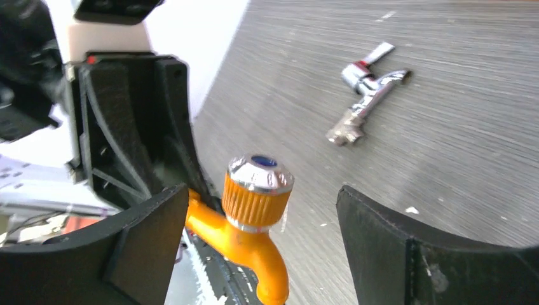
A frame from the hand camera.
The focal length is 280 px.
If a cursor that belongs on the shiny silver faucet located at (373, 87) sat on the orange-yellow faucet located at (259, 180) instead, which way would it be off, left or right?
left

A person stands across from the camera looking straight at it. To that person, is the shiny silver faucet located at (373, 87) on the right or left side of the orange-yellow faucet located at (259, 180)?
left

